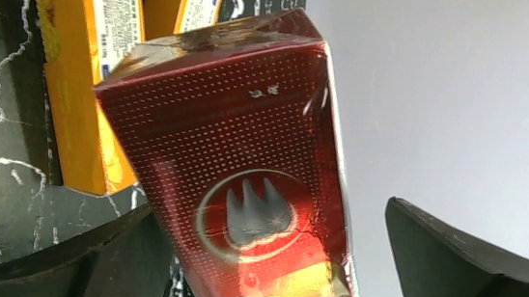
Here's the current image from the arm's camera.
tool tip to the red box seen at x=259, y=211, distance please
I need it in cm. approximately 4.4cm
